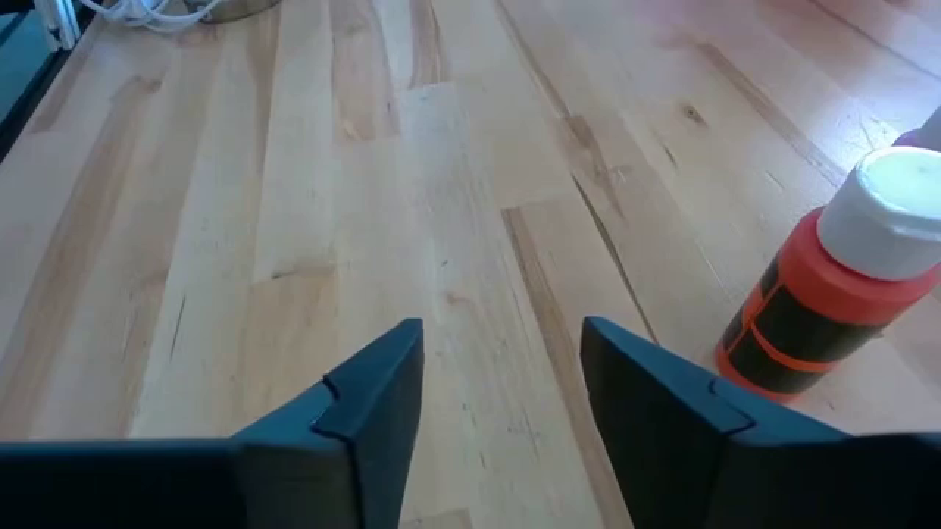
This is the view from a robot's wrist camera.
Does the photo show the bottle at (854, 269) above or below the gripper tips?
The bottle at (854, 269) appears above the gripper tips in the photo.
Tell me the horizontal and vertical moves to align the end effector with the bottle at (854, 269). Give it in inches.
Shift it 3.5 inches right and 0.4 inches up.
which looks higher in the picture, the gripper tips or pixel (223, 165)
In the picture, pixel (223, 165) appears higher than the gripper tips.
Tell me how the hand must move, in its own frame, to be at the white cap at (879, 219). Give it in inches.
About 3.3 inches right, 1.0 inches up and 0.4 inches forward.
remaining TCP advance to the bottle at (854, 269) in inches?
Looks like 0.6 inches.
